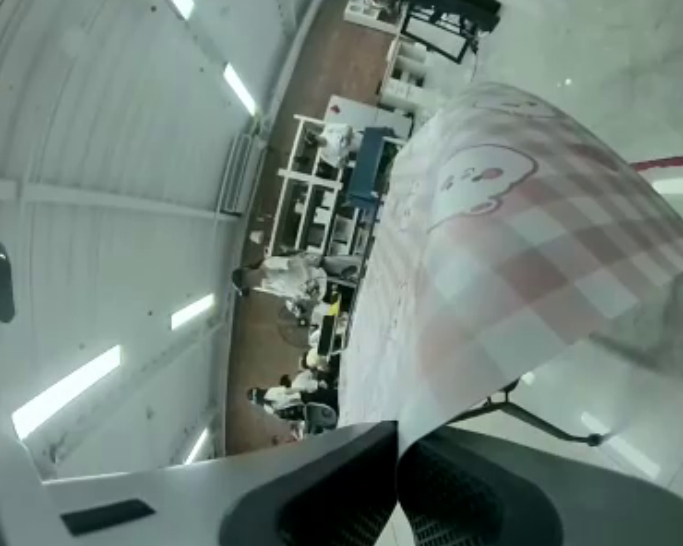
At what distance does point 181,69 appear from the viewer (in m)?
2.127

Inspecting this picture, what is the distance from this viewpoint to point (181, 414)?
10.314 feet

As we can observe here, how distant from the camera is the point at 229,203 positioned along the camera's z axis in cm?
347.9

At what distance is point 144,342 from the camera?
256.5 centimetres

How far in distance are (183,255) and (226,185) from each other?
99.4cm

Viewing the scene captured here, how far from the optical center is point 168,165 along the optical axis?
2.432m

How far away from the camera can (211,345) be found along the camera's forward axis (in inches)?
142.18

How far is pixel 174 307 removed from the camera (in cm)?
292.6

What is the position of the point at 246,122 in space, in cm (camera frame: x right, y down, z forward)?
(-123.3, -186.9, 328.0)

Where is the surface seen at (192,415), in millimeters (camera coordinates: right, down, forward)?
(-2058, 1868, 3370)

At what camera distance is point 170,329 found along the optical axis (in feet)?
9.542

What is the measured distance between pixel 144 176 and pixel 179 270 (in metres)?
1.066

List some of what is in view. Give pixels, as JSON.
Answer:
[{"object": "tablecloth", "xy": [527, 259]}]
